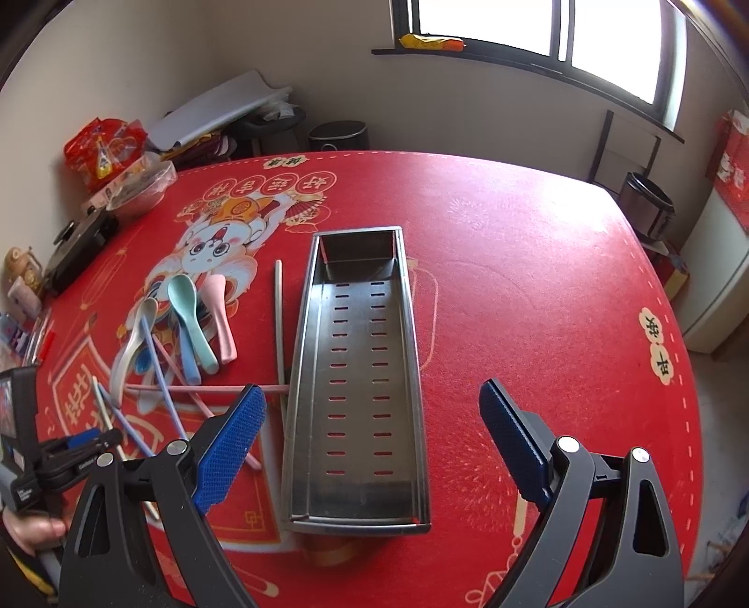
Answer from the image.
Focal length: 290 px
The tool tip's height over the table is 108 millimeters.
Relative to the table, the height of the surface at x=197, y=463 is 157 millimeters.
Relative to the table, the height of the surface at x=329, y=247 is 23 millimeters.
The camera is 234 millimeters above the table.
